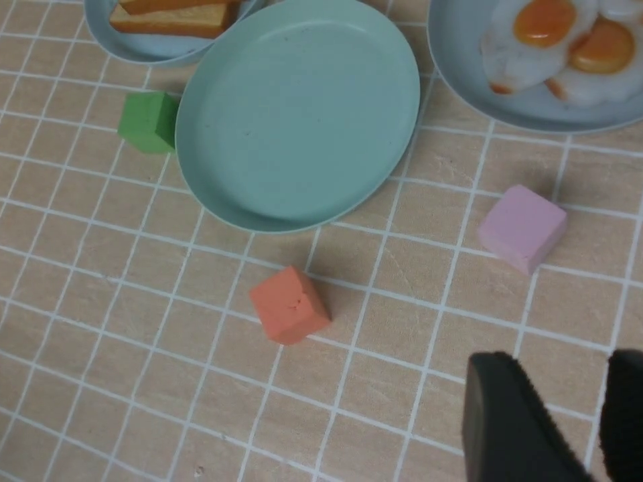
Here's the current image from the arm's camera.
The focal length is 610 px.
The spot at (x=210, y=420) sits 0.407 m from the camera.
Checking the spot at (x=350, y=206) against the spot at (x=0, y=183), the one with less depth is the spot at (x=350, y=206).
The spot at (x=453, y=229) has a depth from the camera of 0.391 m.
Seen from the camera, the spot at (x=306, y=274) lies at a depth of 0.416 m.
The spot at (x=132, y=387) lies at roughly 0.433 m from the camera.
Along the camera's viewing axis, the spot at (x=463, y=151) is 0.405 m out.
